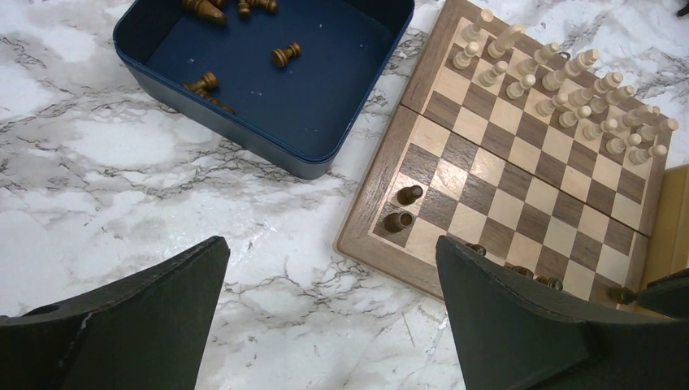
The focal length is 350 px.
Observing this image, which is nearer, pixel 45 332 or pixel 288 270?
pixel 45 332

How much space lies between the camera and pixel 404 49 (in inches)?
14.23

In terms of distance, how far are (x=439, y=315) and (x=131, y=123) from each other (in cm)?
31.7

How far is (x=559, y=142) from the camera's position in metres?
0.349

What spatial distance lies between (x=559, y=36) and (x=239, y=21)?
36.0cm

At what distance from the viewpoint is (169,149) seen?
0.297 m

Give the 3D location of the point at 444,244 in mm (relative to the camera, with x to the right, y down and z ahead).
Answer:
(38, 18, 138)

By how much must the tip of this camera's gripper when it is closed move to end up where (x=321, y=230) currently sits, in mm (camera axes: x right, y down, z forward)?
(-16, 9, 162)

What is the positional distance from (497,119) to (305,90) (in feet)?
0.613

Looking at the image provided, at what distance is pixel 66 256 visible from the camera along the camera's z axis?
268mm

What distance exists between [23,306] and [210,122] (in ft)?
0.634

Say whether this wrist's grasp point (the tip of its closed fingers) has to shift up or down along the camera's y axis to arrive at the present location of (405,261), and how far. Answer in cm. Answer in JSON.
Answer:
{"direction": "down", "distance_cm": 3.3}

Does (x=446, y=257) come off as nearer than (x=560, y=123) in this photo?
Yes

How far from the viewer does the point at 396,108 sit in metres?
0.348

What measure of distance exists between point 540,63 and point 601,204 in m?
0.151

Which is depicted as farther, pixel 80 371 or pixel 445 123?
pixel 445 123

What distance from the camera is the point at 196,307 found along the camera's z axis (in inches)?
4.58

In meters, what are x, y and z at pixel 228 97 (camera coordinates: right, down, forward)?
(-0.106, -0.091, 0.313)

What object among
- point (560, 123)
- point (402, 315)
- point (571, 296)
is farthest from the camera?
point (560, 123)

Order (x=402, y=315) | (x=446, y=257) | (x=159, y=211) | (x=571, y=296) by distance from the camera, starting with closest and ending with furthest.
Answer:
1. (x=571, y=296)
2. (x=446, y=257)
3. (x=159, y=211)
4. (x=402, y=315)

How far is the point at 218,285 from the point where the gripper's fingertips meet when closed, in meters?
0.048

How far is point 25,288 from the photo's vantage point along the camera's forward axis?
260 mm

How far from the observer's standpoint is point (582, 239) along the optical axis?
0.334 m

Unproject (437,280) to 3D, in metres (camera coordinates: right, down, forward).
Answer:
(0.076, 0.069, 0.299)

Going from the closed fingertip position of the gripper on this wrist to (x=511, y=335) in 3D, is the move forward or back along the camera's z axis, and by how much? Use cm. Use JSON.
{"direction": "back", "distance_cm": 6.7}

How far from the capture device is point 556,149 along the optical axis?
347 mm

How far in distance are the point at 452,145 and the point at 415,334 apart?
0.174 meters
